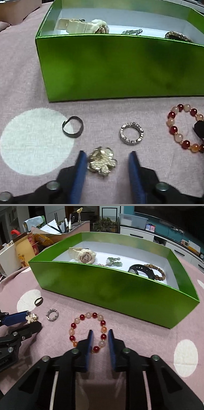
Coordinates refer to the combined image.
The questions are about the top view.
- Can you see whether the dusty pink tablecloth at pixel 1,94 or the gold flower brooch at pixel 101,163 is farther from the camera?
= dusty pink tablecloth
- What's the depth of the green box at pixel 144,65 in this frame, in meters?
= 0.141
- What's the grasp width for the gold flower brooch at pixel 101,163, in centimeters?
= 2.3
